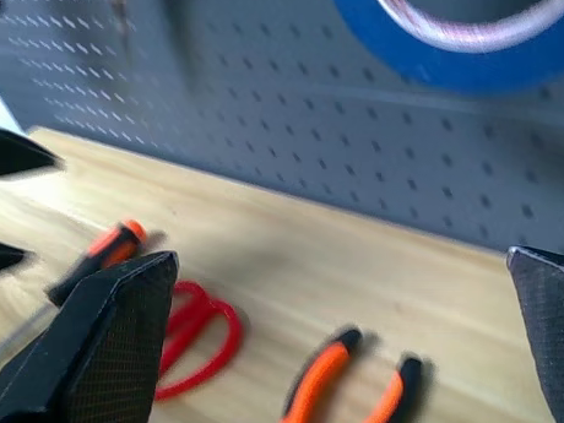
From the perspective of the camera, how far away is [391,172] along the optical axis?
0.346 meters

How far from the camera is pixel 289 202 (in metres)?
0.390

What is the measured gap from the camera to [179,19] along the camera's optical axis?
0.372 meters

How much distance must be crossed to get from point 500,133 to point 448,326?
116mm

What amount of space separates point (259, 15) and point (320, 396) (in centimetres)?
24.2

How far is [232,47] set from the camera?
358 mm

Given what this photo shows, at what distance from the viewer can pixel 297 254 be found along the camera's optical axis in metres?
0.347

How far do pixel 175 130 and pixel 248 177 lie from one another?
3.62 inches

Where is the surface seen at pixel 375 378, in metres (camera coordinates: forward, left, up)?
(0.259, -0.052, -0.092)

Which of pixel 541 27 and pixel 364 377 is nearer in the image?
pixel 541 27

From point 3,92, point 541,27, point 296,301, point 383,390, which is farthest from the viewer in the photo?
point 3,92

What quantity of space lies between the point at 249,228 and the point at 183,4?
172 millimetres

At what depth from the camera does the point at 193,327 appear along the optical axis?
313 millimetres

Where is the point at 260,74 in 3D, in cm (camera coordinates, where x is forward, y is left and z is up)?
(36.1, 1.6, 10.1)

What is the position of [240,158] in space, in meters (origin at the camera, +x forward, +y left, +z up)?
(0.449, 0.038, 0.048)

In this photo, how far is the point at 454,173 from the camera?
314 mm

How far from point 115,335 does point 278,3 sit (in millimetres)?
280

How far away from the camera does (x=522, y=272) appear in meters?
0.097

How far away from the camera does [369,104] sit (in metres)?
0.319

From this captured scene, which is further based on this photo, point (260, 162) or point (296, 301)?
point (260, 162)

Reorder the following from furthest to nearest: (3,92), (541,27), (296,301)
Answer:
(3,92)
(296,301)
(541,27)

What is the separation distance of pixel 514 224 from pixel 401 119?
102 mm
